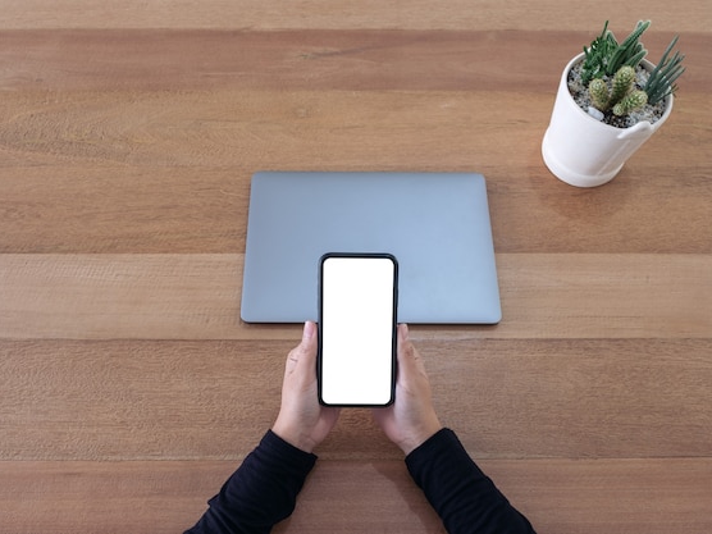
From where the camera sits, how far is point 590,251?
710mm

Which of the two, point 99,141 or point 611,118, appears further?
point 99,141

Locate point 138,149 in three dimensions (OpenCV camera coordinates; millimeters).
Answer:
(-298, -162, 756)

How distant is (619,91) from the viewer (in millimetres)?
615

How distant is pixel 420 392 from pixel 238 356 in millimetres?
216

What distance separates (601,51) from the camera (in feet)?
2.06

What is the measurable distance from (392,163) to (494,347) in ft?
0.92

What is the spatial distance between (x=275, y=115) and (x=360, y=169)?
0.15m

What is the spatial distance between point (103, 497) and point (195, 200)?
37 centimetres

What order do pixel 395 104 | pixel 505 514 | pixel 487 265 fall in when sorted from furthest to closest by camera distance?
pixel 395 104 → pixel 487 265 → pixel 505 514

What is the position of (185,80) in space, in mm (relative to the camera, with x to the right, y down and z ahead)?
(-249, -273, 804)

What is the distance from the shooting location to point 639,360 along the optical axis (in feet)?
2.15

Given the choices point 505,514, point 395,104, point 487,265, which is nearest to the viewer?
point 505,514

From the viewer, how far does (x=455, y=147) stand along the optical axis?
77 centimetres

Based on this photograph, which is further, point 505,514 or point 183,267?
point 183,267

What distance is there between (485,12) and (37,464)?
2.83ft

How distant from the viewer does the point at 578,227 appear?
0.72m

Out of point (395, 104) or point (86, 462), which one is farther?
point (395, 104)

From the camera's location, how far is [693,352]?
2.17 feet

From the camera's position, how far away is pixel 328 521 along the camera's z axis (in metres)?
0.58

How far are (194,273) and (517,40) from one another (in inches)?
23.3

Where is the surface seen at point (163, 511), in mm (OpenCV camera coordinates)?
(-205, 260, 585)

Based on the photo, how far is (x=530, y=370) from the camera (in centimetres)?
65
